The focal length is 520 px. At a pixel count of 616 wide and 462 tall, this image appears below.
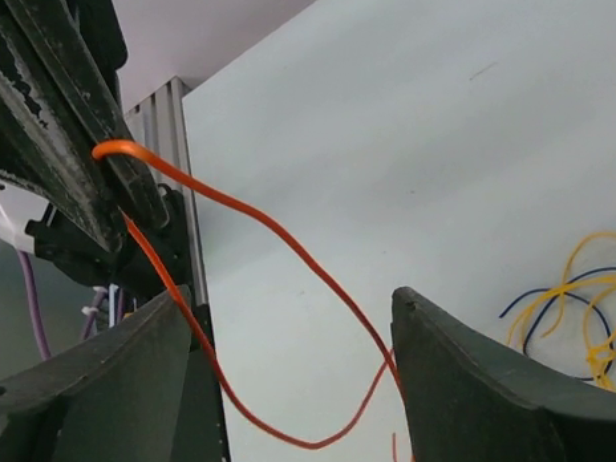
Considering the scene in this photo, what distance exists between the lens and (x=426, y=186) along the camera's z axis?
42.4 centimetres

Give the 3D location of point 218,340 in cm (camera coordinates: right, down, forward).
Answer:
(-8.1, 9.9, 46.5)

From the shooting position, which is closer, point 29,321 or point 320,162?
point 320,162

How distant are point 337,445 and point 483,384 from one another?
0.31m

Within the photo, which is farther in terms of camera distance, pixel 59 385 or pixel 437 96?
pixel 437 96

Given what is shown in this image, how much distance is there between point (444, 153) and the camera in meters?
0.43

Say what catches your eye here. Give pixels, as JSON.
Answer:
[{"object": "orange cable", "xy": [275, 227]}]

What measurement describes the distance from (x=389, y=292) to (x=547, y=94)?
19.5cm

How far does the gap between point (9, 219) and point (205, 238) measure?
18.7 cm

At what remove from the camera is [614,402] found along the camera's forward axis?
0.07 metres

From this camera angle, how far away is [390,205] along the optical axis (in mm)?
434

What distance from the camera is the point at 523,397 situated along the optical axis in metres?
0.07

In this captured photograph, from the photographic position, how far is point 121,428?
90mm

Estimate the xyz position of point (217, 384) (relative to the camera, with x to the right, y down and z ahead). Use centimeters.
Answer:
(-7.8, 13.1, 44.0)

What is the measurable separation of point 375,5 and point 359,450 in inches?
17.51

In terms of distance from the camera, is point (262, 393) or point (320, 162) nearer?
point (262, 393)

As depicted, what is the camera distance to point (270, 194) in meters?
0.52

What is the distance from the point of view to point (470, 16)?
482mm
